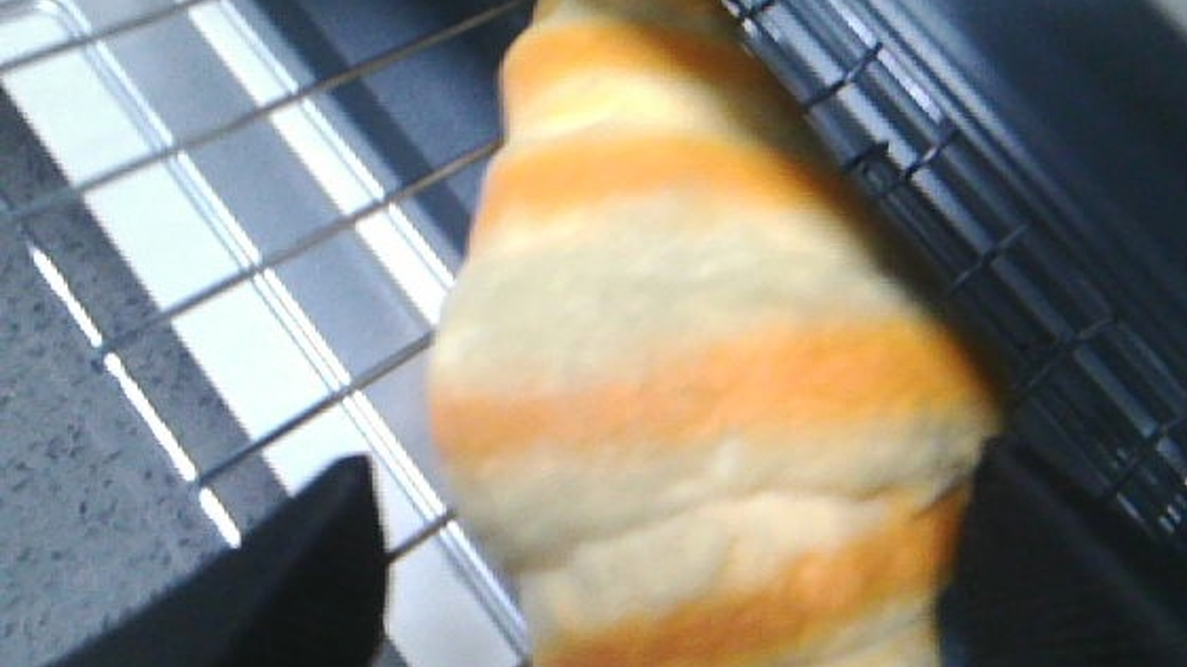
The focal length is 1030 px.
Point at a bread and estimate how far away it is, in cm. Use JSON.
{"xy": [711, 424], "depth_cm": 12.2}
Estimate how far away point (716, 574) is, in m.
0.118
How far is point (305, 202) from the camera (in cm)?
20.2
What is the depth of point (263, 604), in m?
0.083
